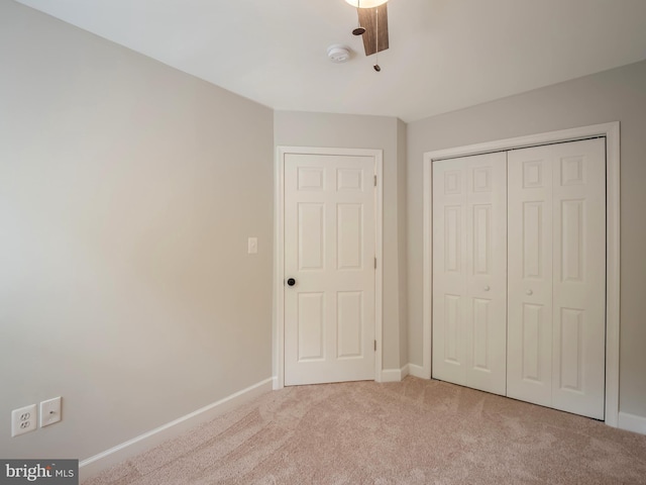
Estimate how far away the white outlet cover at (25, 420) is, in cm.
145.6
